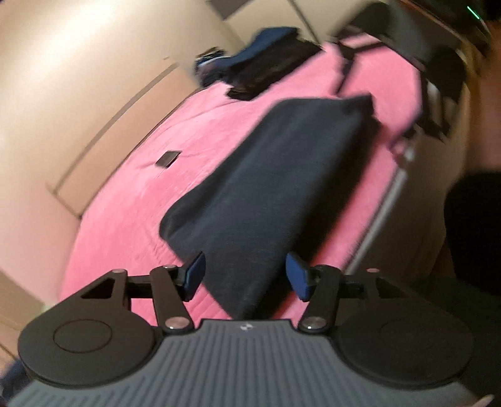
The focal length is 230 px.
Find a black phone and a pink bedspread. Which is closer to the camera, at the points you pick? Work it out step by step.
Black phone: at (169, 157), depth ≈ 80.8 cm
Pink bedspread: at (119, 228), depth ≈ 68.4 cm
Comparison: 68.4 < 80.8
Closer to the camera: pink bedspread
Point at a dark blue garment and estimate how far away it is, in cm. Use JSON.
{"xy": [221, 67], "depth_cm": 70.0}
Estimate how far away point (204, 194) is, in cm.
33.3
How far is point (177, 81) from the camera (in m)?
1.74
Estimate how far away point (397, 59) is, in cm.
37.0
